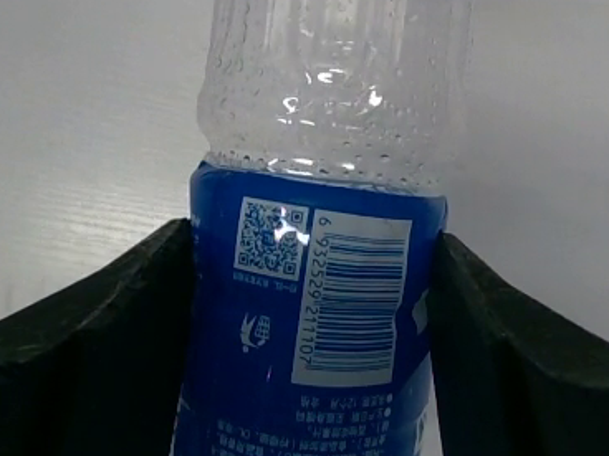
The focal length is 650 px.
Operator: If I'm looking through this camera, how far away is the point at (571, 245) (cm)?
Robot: ~32.3 centimeters.
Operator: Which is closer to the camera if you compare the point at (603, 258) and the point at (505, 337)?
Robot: The point at (505, 337).
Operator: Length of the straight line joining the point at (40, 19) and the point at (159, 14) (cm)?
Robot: ~6.1 centimeters.
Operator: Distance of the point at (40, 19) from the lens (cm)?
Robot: ~32.9 centimeters.
